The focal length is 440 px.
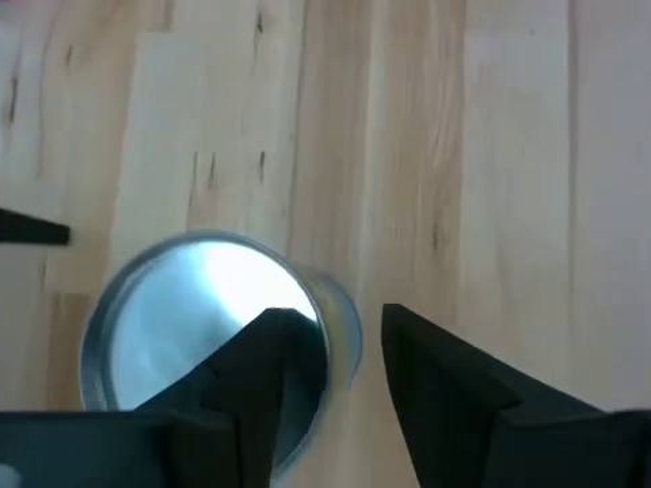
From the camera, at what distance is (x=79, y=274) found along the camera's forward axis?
22.2cm

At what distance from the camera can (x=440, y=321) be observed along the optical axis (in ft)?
0.627

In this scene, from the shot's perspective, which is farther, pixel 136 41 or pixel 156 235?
pixel 136 41

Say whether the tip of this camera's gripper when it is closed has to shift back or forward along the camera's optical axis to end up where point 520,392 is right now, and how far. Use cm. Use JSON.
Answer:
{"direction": "back", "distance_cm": 4.4}

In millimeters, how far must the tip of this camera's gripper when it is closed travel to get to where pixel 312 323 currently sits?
5

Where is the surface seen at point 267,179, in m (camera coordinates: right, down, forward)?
(-0.029, -0.031, 0.214)

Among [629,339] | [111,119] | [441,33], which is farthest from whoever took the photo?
[111,119]

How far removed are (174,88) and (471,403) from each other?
0.222 meters

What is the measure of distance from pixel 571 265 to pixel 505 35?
0.107 metres

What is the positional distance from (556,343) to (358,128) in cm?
12.6

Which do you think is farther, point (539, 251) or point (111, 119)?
point (111, 119)

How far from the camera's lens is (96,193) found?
0.228 metres

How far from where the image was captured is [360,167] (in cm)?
20.8

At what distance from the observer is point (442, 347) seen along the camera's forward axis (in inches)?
3.24

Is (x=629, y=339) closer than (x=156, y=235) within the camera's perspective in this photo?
Yes

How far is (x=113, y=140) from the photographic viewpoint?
0.231m

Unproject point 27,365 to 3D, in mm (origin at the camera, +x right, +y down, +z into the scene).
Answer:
(-157, 64, 218)

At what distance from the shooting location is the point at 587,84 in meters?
0.198

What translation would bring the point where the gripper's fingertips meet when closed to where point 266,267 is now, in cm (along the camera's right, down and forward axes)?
(-1.7, -1.4, 0.4)

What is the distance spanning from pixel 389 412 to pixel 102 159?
0.195 m

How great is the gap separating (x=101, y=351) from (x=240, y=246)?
1.96 inches

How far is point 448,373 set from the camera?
0.236 feet

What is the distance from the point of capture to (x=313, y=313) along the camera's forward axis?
11.2 cm

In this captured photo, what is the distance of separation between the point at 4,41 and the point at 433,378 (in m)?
0.317

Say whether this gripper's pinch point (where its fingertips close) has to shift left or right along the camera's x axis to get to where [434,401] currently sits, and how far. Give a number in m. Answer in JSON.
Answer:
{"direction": "right", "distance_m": 0.018}

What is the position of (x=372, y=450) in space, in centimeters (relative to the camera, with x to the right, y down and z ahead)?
(1.9, 8.8, 18.7)

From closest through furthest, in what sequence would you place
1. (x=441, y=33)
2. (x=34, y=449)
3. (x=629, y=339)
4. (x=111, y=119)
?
(x=34, y=449) < (x=629, y=339) < (x=441, y=33) < (x=111, y=119)
